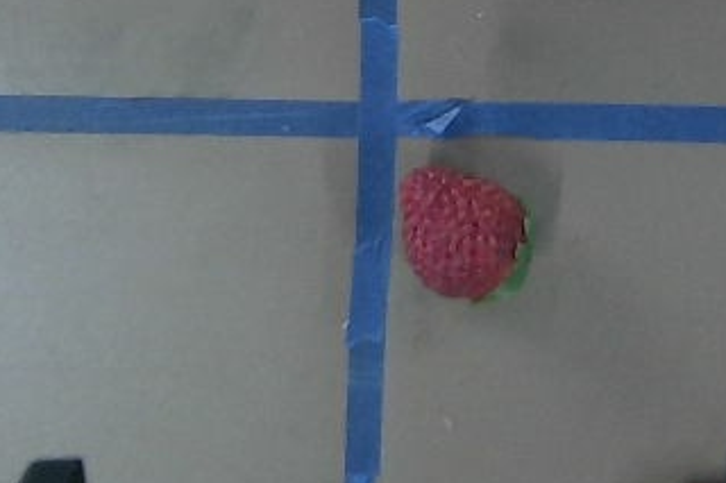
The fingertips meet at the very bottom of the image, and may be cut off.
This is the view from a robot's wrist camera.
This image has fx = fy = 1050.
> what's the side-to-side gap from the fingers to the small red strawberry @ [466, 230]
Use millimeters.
22 mm to the right or so.
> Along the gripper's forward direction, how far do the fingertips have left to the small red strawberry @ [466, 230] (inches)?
Estimated 3.8 in.
